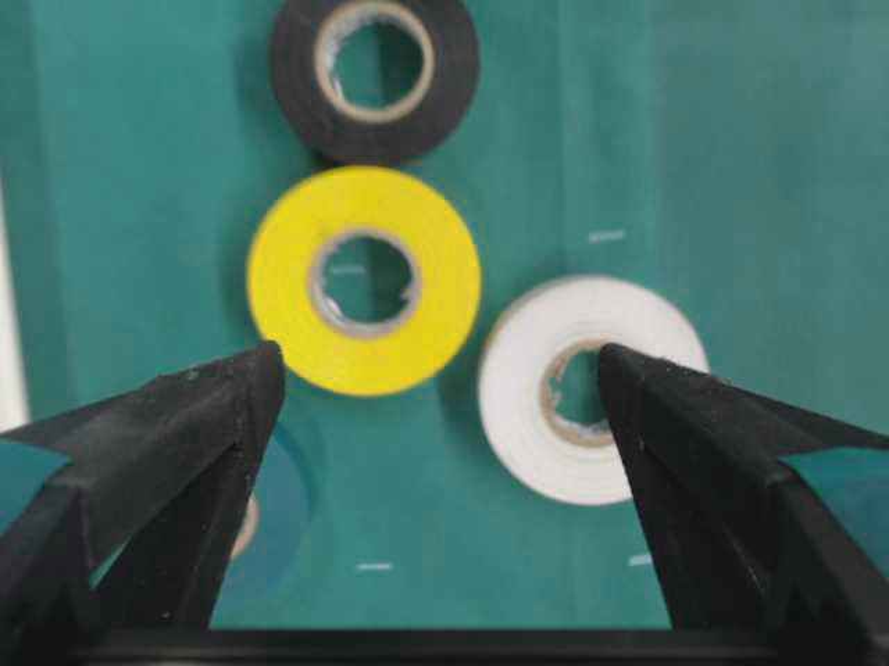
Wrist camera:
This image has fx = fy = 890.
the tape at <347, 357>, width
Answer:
I'd say 76 millimeters.
